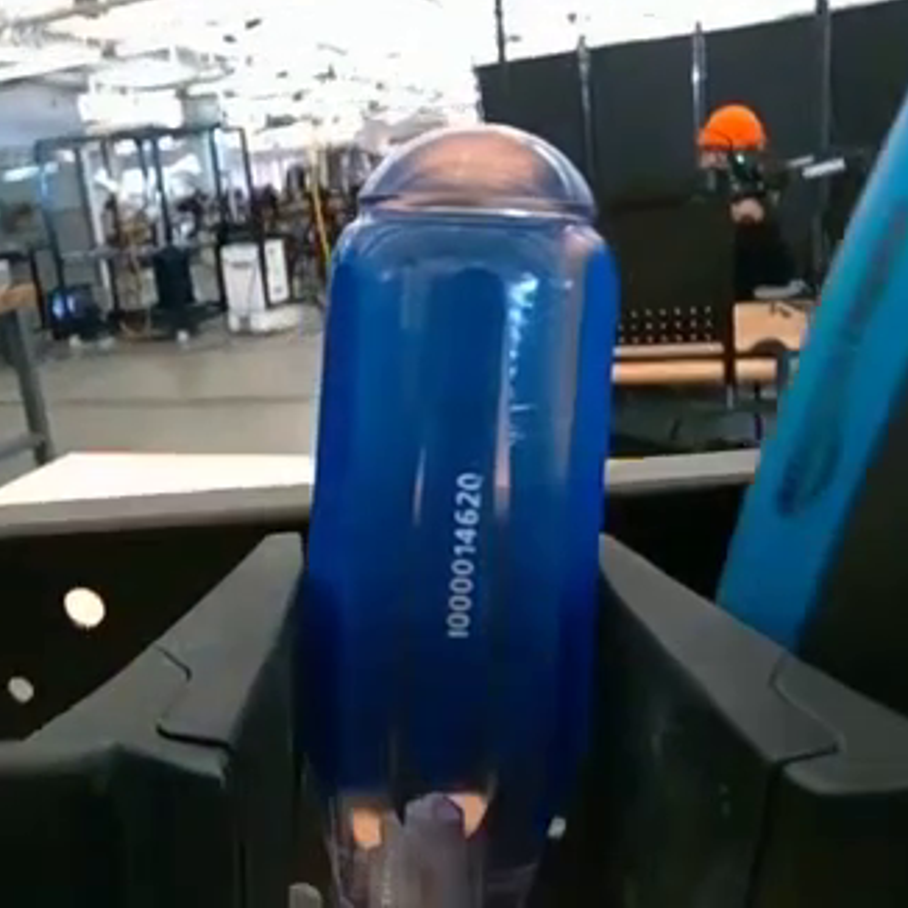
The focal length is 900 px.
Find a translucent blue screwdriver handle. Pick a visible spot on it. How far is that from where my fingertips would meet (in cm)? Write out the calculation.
Where the fingertips would meet: pixel (445, 565), depth: about 10.9 cm
Translucent blue screwdriver handle: pixel (458, 488), depth: about 8.6 cm
Forward = object depth - fingertip depth = 8.6 - 10.9 = -2.3 cm
Right of the fingertips: about -0.1 cm
Down from the fingertips: about -1.1 cm
Distance = sqrt(forward^2 + right^2 + down^2) = sqrt((-2.3)^2 + (-0.1)^2 + (-1.1)^2) = 2.6 cm
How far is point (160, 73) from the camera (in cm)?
491.2
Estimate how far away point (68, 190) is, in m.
5.131
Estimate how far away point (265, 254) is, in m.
5.265
